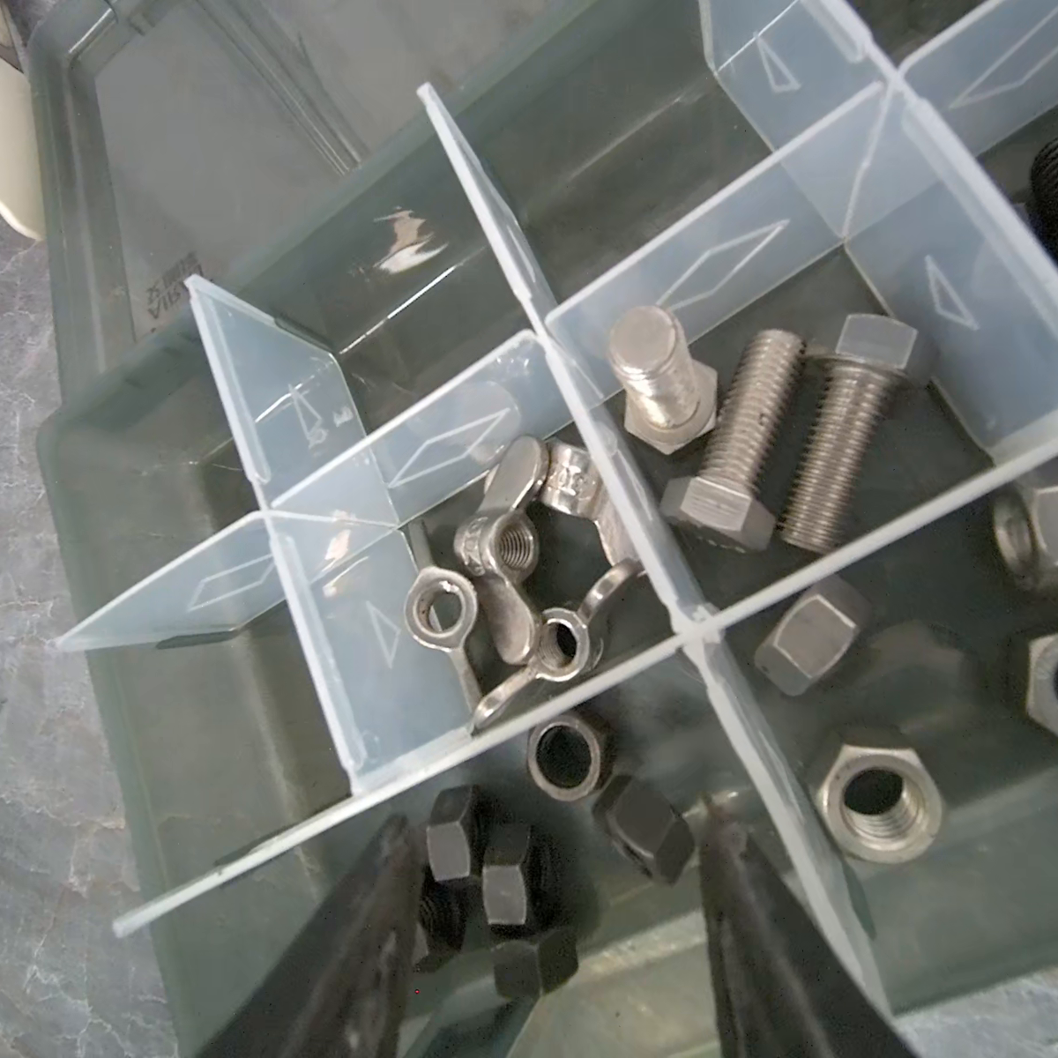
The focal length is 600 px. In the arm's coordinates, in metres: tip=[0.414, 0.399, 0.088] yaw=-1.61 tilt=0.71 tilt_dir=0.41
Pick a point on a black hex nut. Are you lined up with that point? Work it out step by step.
Black hex nut: pixel (642, 824)
Spot straight below the gripper: (640, 752)
Gap right in the image ≈ 0.002 m
Gap up in the image ≈ -0.015 m
Image right, in the arm's axes = (cos(yaw), sin(yaw)) = (cos(-1.61), sin(-1.61)) = (-0.039, -0.999)
Image up, in the arm's axes = (-sin(yaw), cos(yaw)) = (0.999, -0.039)
Move = gap right · image right + gap up · image up = 0.002 · (-0.039, -0.999) + (-0.015) · (0.999, -0.039) = (-0.015, -0.001) m
Goal = tip + move = (0.414, 0.399) + (-0.015, -0.001) = (0.399, 0.398) m
Distance to move = √((-0.015)² + (-0.001)²) = 0.015 m
Lined up (within 0.02 m)? 0.015 < 0.02, so yes
